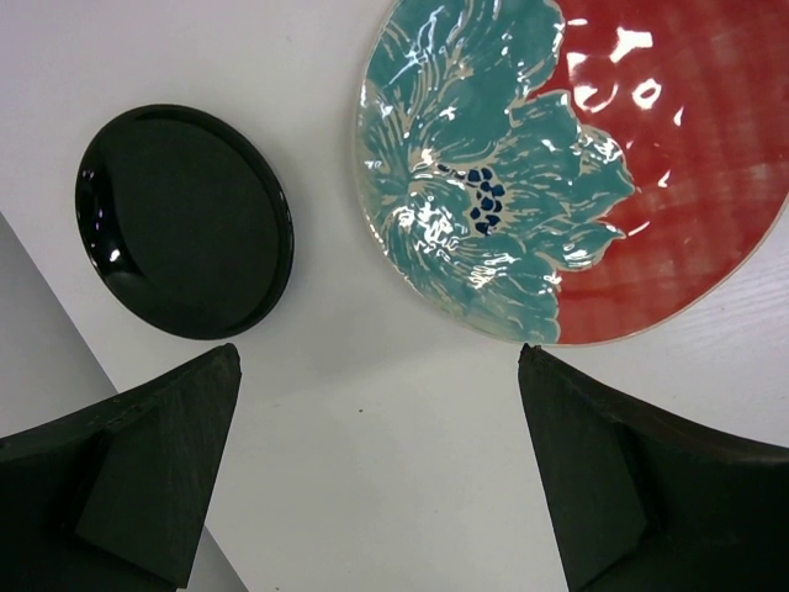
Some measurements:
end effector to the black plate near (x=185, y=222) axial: 0.155 meters
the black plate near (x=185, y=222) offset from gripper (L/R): left by 0.129 meters
